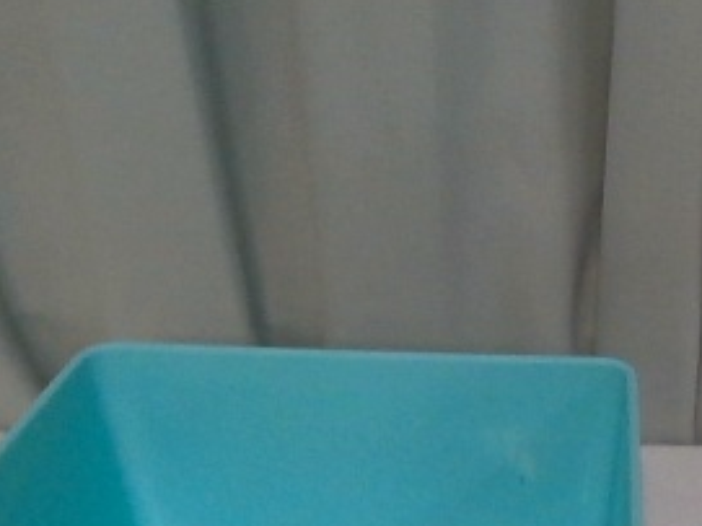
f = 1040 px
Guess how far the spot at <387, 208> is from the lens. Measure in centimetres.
48.7 centimetres

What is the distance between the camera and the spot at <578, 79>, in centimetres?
45.4 centimetres

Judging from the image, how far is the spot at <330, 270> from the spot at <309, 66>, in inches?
3.9 inches

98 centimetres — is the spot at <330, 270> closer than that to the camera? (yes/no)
yes

